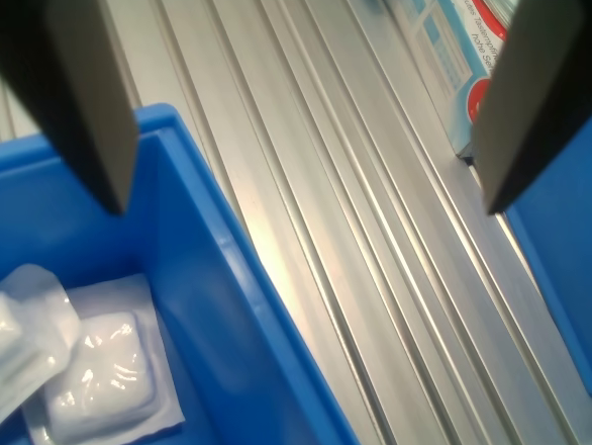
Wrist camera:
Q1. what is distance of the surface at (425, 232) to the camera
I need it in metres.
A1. roughly 0.436 m

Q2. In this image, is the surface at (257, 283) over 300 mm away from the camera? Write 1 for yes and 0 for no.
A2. 0

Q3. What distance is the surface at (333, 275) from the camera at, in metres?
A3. roughly 0.395 m

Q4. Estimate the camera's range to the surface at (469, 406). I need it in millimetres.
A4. roughly 383 mm

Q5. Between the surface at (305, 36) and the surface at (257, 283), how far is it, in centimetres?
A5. roughly 31.0 cm

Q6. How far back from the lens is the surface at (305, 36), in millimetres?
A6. roughly 492 mm

